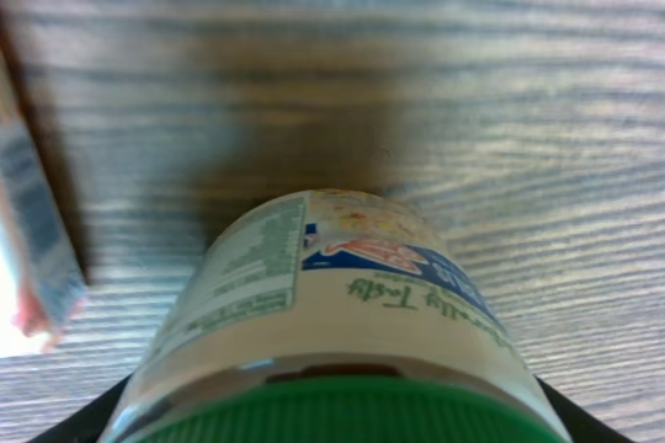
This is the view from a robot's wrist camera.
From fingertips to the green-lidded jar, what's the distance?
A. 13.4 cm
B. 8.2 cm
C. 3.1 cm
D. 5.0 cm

D

